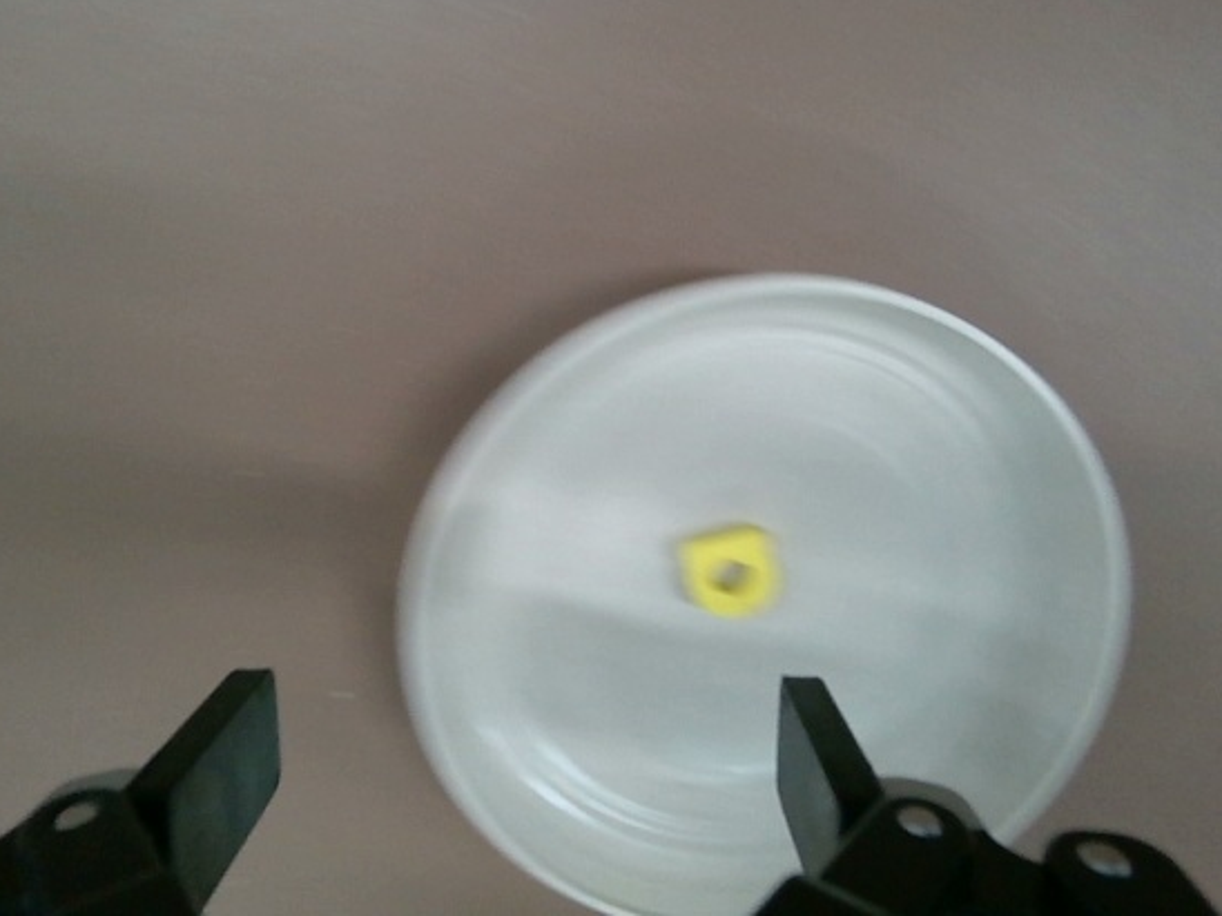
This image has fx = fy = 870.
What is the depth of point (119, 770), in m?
0.26
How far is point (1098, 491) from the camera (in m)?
0.23
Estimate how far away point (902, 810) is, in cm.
10.6
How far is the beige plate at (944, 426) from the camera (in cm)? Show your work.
Physical size ≈ 19.9 cm
Opposite edges: (404, 687), (1111, 490)
Apparent size = sqrt((1111 - 404)^2 + (687 - 490)^2) = 734 px
Distance from the camera = focal length * physical size / apparent size = 870 * 19.9 / 734 = 23.6 cm
